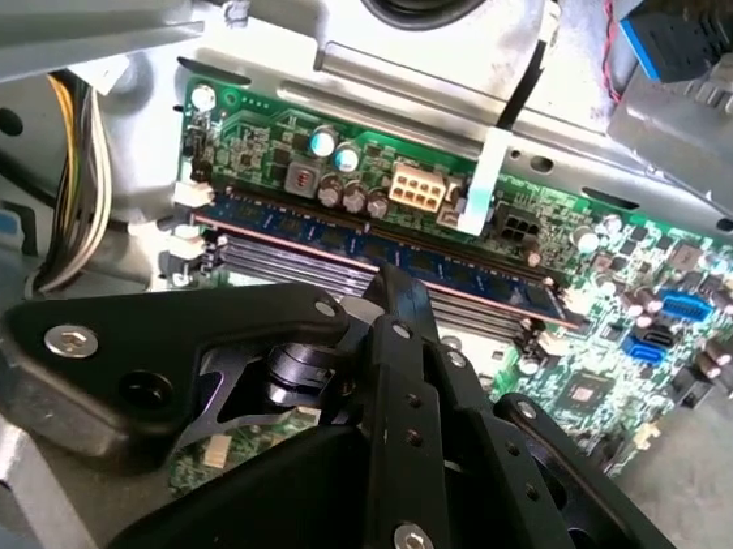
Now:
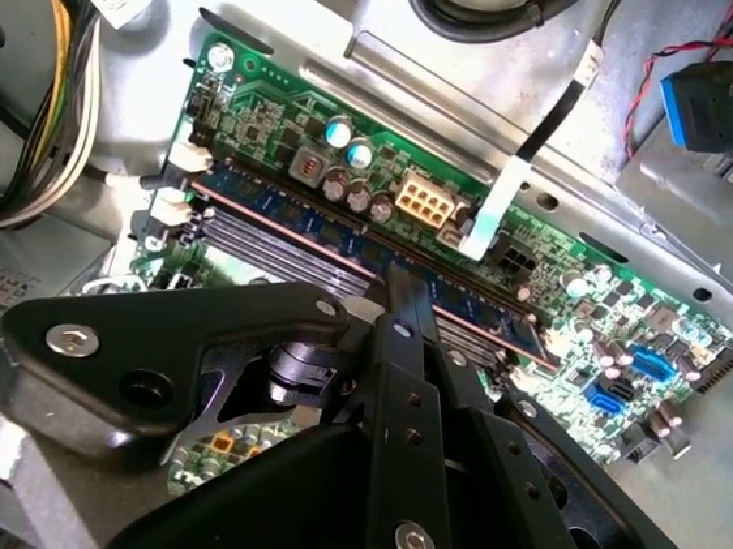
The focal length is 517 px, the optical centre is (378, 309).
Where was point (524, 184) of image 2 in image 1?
[515, 152]
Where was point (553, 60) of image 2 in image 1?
[518, 25]
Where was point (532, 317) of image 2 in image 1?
[549, 280]
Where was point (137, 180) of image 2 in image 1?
[154, 224]
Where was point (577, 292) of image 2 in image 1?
[589, 247]
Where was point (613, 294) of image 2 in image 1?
[629, 242]
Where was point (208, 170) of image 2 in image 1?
[210, 202]
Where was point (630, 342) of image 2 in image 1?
[658, 287]
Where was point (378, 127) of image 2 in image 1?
[360, 128]
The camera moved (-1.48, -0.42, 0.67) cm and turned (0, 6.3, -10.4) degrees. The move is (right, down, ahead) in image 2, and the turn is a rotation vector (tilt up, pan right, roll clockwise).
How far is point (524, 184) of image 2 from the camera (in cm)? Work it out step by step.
Match in image 1: (515, 152)
Lens distortion: small
Without the rotation = (515, 152) rotated by (0, -6.3, 10.4) degrees = (481, 178)
Parallax in x = 481 - 524 = -43 px
Pixels from centre = 481 - 378 = 103 px
Depth = (focal length * move right - pixels from centre * move ahead) / parallax = (517 * (-1.48) - 103 * 0.67) / (-43) = (-765.16 - 69.01) / (-43) = -834.17 / (-43) = 19.4 cm
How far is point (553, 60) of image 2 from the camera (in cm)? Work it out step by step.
Match in image 1: (518, 25)
Lens distortion: small
Without the rotation = (518, 25) rotated by (0, -6.3, 10.4) degrees = (506, 57)
Parallax in x = 506 - 553 = -47 px
Pixels from centre = 506 - 378 = 128 px
Depth = (focal length * move right - pixels from centre * move ahead) / parallax = (517 * (-1.48) - 128 * 0.67) / (-47) = (-765.16 - 85.76) / (-47) = -850.92 / (-47) = 18.1 cm
